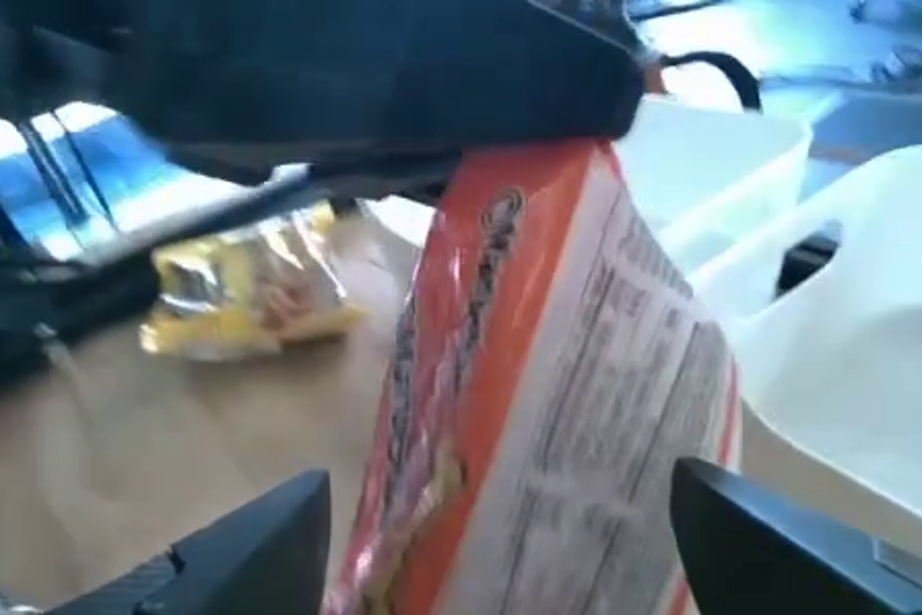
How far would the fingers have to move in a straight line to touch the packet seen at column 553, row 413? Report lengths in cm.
1.5 centimetres.
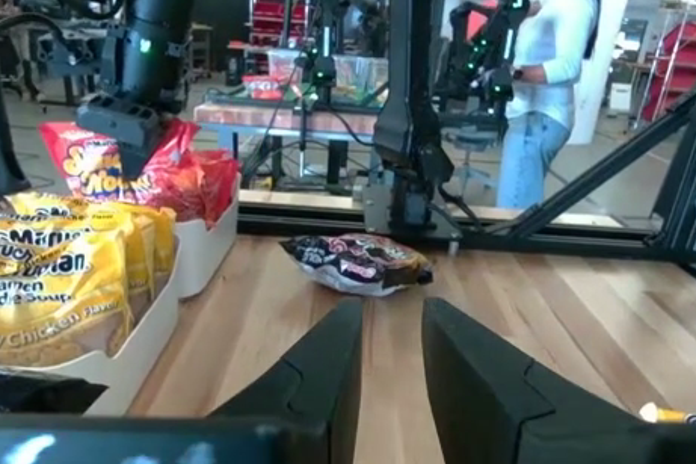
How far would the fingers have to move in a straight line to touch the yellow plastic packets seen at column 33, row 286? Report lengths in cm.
30.4 centimetres.
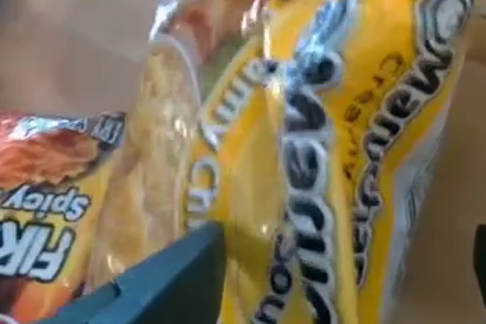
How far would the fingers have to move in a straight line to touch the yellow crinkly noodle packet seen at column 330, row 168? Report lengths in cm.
3.4 centimetres.
